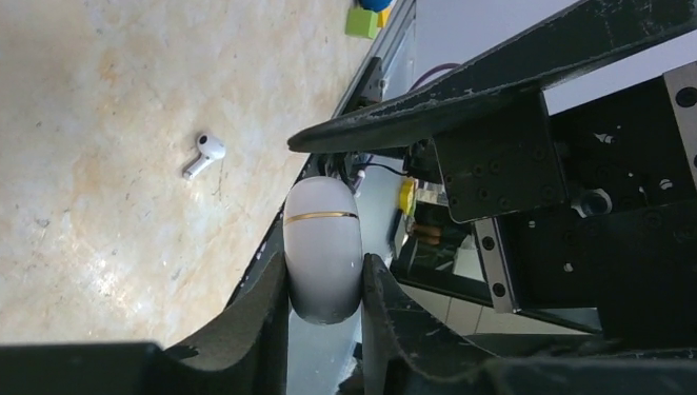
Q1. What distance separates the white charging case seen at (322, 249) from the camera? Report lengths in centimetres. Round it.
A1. 12

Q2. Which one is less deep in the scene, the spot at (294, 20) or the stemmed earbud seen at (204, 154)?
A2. stemmed earbud seen at (204, 154)

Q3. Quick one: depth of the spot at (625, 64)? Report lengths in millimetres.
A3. 687

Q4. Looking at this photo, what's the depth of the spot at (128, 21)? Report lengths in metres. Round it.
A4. 0.20

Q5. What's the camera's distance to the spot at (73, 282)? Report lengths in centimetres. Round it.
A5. 20

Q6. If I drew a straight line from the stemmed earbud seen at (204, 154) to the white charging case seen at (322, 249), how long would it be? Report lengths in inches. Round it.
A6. 7

